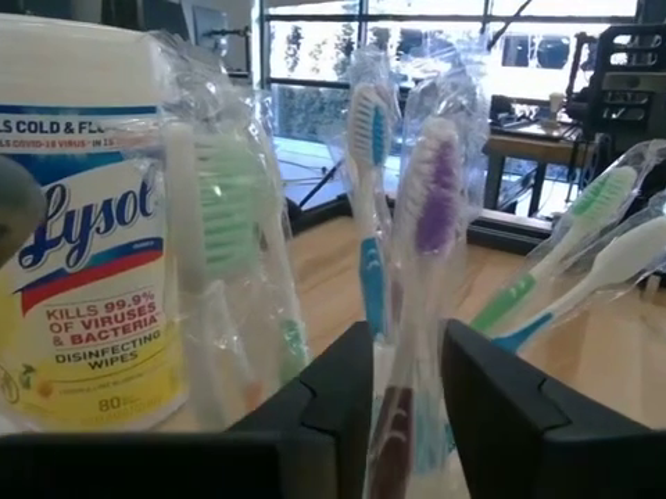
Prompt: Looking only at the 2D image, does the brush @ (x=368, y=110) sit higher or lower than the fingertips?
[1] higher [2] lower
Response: [1] higher

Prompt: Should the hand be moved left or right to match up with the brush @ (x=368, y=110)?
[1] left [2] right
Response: [1] left

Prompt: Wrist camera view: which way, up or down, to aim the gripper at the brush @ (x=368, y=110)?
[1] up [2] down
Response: [1] up

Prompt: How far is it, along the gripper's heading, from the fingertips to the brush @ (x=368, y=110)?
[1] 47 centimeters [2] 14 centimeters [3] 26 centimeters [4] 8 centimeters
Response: [4] 8 centimeters

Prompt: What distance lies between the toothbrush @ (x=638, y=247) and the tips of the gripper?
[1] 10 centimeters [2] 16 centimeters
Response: [1] 10 centimeters

